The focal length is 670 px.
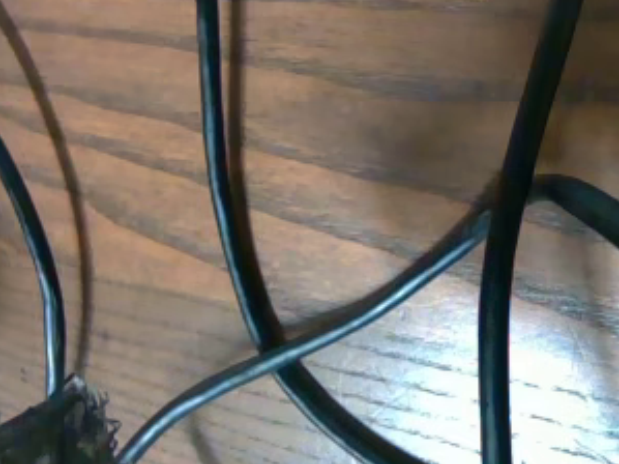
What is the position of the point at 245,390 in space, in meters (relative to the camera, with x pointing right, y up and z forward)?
(-0.015, -0.038, 0.168)

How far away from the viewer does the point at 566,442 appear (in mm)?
126

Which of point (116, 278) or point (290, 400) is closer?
point (290, 400)

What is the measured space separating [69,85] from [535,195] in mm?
127

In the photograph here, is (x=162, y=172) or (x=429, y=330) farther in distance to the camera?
(x=162, y=172)

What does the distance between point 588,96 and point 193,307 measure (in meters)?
0.107

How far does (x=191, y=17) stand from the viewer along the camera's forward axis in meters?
0.162

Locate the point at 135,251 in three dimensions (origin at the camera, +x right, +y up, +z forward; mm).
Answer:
(-43, -5, 182)

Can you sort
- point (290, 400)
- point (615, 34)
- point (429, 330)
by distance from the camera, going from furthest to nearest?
point (290, 400), point (429, 330), point (615, 34)

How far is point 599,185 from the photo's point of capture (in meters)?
0.116

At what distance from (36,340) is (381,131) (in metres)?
0.127

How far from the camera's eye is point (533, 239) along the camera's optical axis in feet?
0.407

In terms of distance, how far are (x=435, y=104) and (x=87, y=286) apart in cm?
11.2

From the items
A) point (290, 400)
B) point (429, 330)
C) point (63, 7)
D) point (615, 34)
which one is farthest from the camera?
point (63, 7)

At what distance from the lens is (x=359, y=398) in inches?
5.94

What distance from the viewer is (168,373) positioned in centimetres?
18.2

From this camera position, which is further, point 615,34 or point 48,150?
point 48,150

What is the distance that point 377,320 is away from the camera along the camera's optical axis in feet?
0.477

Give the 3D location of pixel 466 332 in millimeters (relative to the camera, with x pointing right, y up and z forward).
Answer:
(32, -20, 134)

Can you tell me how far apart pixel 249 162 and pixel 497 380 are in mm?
74

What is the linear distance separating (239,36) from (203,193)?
3.8 cm

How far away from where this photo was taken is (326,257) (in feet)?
0.493

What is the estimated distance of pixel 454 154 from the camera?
130 mm
